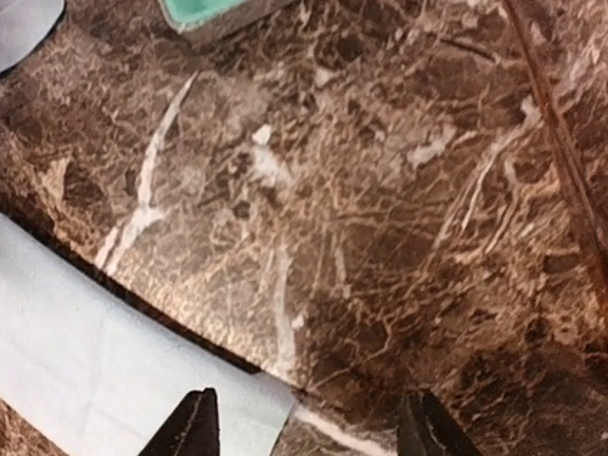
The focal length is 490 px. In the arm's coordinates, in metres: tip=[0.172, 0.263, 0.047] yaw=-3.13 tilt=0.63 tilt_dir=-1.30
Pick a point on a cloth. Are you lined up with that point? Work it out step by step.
Cloth: pixel (92, 372)
Where the gripper would land if it went straight down: (335, 369)
Error right in the picture ≈ -0.081 m
Error up in the picture ≈ -0.008 m
Picture right, in the arm's axes = (cos(yaw), sin(yaw)) = (cos(-3.13), sin(-3.13)) = (-1.000, -0.012)
Picture up, in the arm's axes = (-sin(yaw), cos(yaw)) = (0.012, -1.000)
Move = error right × picture right + error up × picture up = -0.081 × (-1.000, -0.012) + (-0.008) × (0.012, -1.000) = (0.081, 0.009) m
New position = tip + move = (0.172, 0.263) + (0.081, 0.009) = (0.253, 0.272) m
Distance to move = √(0.081² + 0.009²) = 0.081 m
Lined up (within 0.02 m)? 0.081 ≥ 0.02, so no
